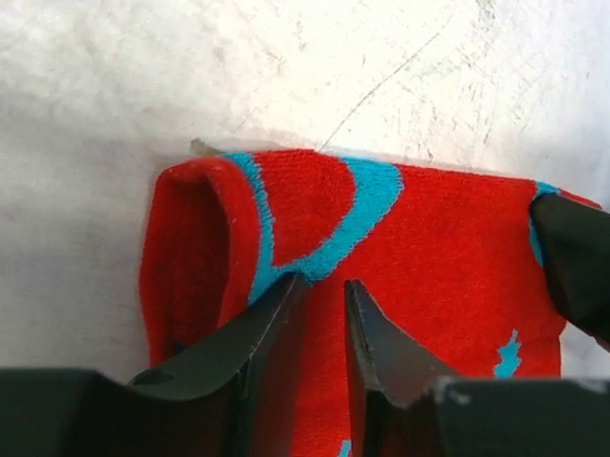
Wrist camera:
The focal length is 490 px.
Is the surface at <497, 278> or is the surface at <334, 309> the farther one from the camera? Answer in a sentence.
Of the surface at <497, 278> and the surface at <334, 309>, the one sitting further away is the surface at <497, 278>.
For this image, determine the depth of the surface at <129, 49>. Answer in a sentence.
Judging by eye, the surface at <129, 49> is 4.4 inches from the camera.
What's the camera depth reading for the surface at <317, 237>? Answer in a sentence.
The distance from the camera to the surface at <317, 237> is 5.9 inches.
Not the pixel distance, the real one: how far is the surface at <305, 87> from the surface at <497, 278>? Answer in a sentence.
In the real scene, the surface at <305, 87> and the surface at <497, 278> are separated by 5.4 inches, point to point.
